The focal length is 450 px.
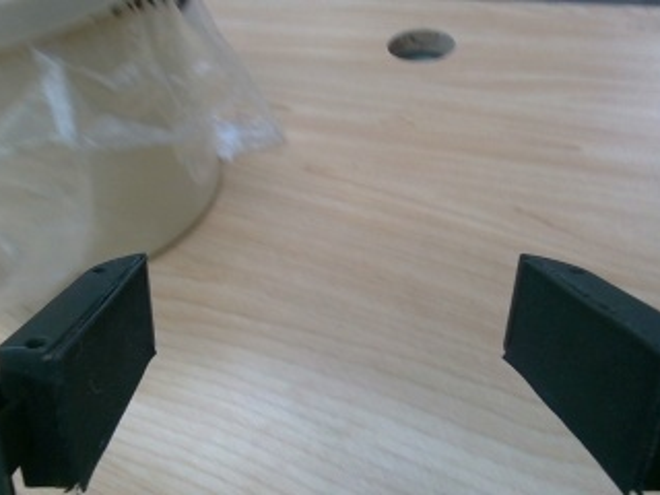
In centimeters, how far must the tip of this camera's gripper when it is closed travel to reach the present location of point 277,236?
12.5

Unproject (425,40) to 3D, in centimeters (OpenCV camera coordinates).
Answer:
(7.3, -16.0, 35.3)

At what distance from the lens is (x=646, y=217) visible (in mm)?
225

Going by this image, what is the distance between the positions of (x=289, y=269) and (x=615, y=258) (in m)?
0.148

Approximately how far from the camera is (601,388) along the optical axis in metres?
0.077

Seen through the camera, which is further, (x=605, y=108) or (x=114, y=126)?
(x=605, y=108)

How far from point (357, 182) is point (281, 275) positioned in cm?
7.4

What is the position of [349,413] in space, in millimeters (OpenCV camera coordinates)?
(7, 64, 174)

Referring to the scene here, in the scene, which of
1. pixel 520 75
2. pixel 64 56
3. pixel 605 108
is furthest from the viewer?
pixel 520 75

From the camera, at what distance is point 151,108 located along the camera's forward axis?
6.77 inches

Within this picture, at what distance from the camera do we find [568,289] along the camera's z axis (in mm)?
83

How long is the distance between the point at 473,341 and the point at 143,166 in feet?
0.501

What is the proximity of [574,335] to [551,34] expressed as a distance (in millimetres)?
331

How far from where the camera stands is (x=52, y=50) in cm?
14.0

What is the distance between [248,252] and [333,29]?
241mm

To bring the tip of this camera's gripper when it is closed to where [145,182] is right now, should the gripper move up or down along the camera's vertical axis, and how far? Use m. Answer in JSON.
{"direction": "up", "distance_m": 0.034}

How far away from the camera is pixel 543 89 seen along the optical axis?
0.296m

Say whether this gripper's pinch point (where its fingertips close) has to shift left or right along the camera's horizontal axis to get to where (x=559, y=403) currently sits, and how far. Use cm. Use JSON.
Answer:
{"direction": "right", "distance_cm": 4.3}

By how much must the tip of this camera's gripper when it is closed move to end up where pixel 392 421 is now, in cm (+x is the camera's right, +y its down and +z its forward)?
(2.5, 5.9, 5.9)

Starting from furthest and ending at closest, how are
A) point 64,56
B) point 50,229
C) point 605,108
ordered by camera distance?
1. point 605,108
2. point 50,229
3. point 64,56

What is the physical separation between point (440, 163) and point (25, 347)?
23.4cm

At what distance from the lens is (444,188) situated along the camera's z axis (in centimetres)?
24.7

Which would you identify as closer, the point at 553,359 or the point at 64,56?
the point at 553,359

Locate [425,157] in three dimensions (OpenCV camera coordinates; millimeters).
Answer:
(54, -52, 264)

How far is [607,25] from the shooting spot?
341mm

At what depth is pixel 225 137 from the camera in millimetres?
280
